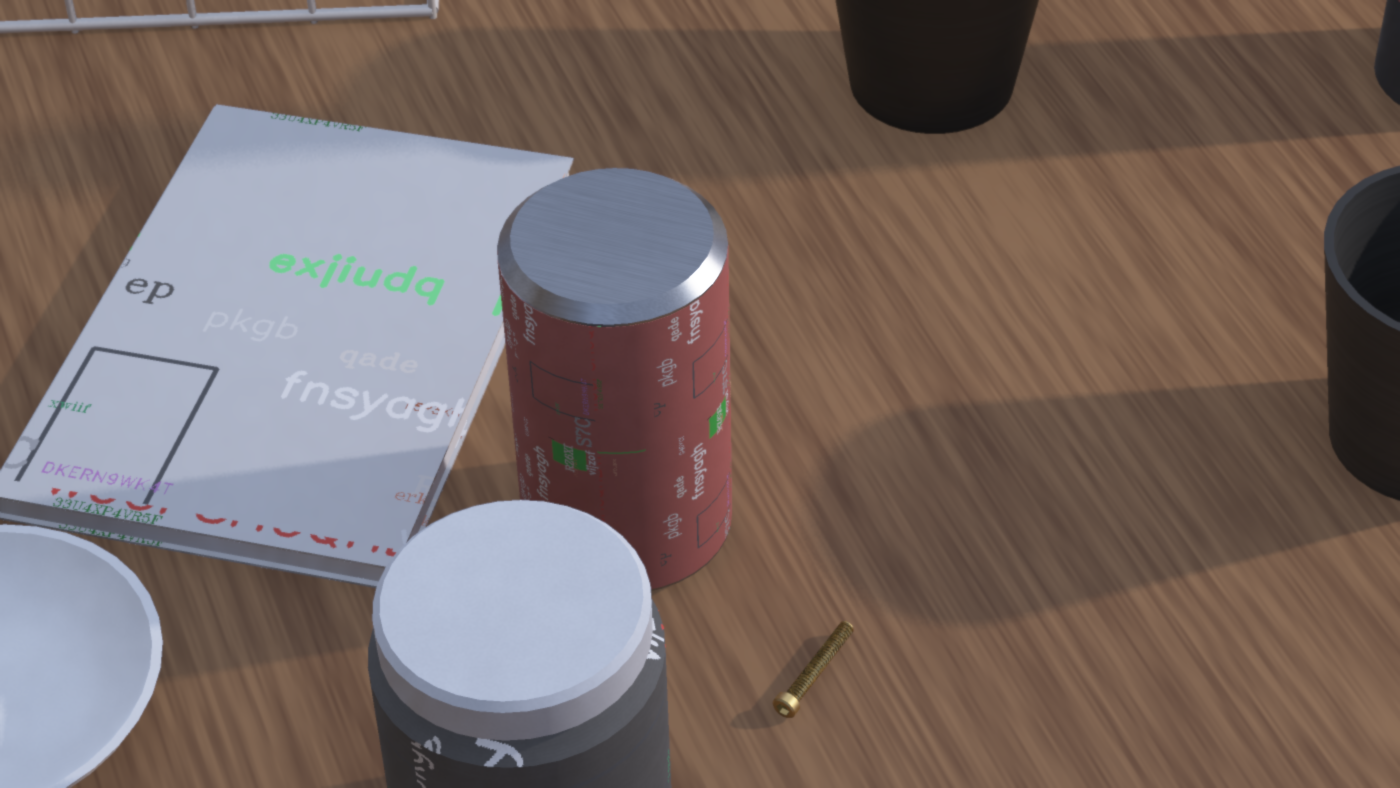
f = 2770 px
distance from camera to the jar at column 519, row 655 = 691 mm.
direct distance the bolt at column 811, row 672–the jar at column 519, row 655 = 154 mm.
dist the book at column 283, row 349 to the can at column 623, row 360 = 181 mm.
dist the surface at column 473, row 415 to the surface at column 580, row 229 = 136 mm.
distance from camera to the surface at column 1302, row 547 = 861 mm.
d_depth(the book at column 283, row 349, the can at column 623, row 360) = 139 mm.
